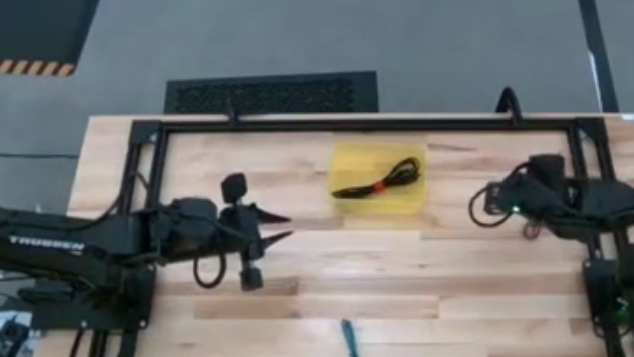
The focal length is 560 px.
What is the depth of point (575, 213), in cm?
78.9
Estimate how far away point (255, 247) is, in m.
0.883
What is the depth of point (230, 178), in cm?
88.0
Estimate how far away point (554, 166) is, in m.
0.911
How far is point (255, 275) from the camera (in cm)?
86.5
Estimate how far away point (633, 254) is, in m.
0.905
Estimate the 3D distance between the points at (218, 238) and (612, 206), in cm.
56.9
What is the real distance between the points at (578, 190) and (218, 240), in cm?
53.7
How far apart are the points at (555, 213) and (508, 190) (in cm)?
7.8
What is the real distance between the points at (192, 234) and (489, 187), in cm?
48.3
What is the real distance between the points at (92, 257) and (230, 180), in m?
0.259
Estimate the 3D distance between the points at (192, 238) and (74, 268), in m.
0.239
